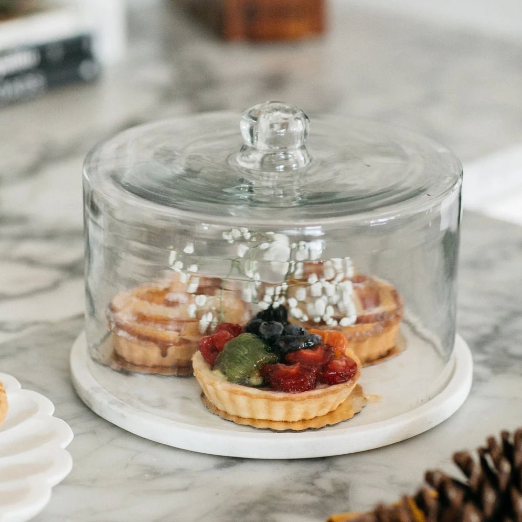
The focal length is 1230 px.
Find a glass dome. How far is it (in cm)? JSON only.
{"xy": [272, 238], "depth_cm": 70.8}
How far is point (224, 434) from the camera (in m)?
0.699
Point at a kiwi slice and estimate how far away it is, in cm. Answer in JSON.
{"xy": [244, 359], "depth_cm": 71.1}
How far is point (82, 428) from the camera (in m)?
0.730
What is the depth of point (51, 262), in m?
0.971
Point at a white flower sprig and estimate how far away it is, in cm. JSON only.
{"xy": [276, 279], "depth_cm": 76.0}
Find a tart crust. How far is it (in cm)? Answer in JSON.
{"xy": [269, 397], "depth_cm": 70.2}
